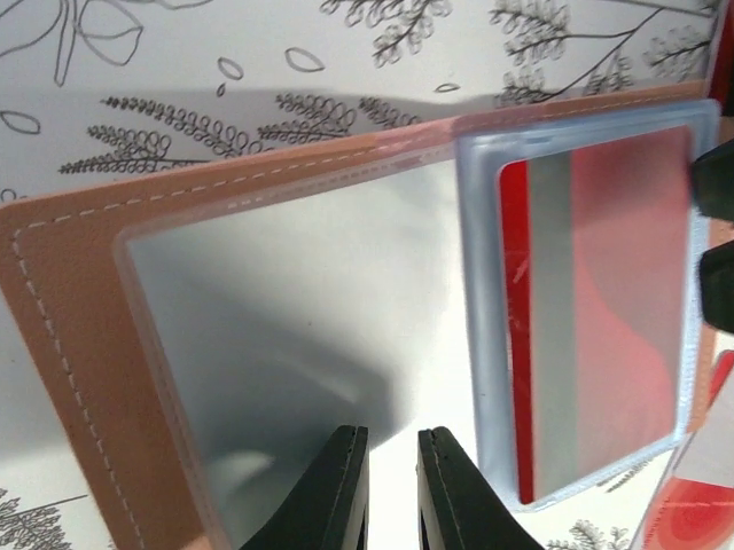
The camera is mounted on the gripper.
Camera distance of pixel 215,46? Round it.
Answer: 0.09 meters
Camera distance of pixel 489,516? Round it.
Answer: 0.06 meters
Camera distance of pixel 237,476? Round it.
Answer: 0.11 meters
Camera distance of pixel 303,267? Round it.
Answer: 0.10 meters
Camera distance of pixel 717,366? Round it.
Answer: 0.15 meters
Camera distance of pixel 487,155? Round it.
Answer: 0.10 meters
